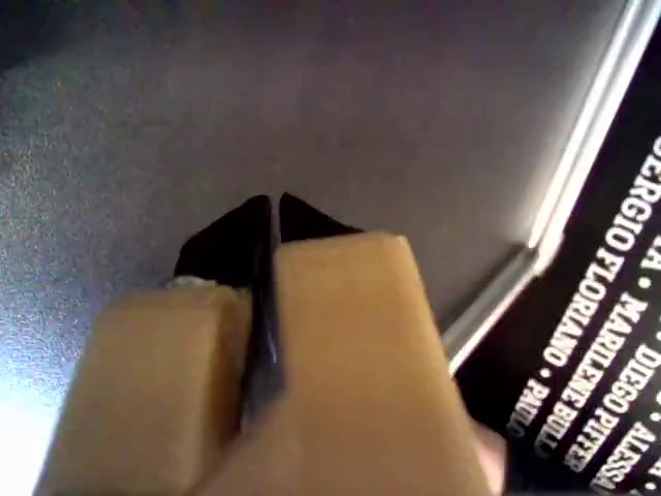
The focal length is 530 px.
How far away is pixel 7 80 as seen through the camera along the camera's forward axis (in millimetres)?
175

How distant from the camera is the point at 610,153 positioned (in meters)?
0.551

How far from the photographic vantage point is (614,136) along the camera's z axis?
54.0 cm
